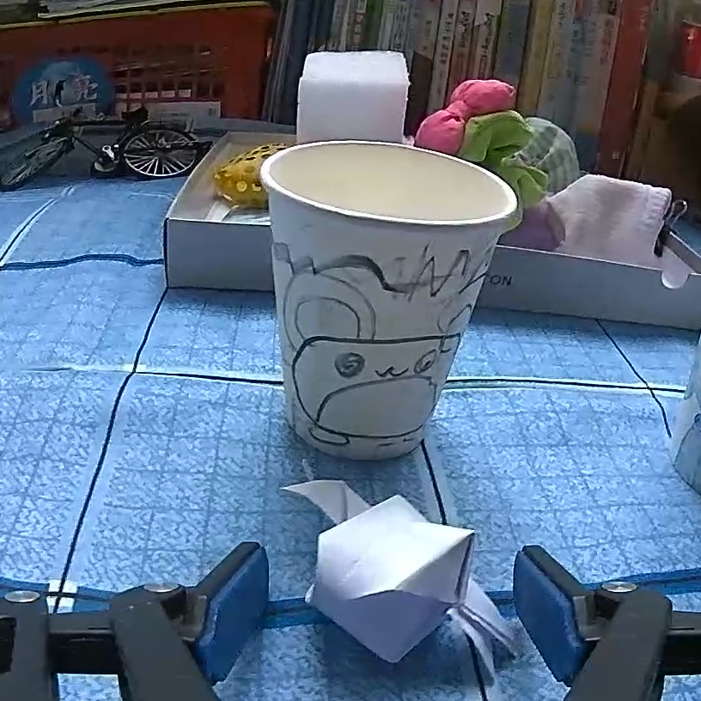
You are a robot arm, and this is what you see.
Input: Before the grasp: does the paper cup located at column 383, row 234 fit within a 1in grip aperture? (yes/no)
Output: no
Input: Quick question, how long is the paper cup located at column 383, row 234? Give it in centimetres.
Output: I'd put the paper cup located at column 383, row 234 at 10.5cm.
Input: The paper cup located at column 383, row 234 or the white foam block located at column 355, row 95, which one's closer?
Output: The paper cup.
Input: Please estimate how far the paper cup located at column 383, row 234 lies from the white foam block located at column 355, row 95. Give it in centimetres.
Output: Roughly 20.7cm.
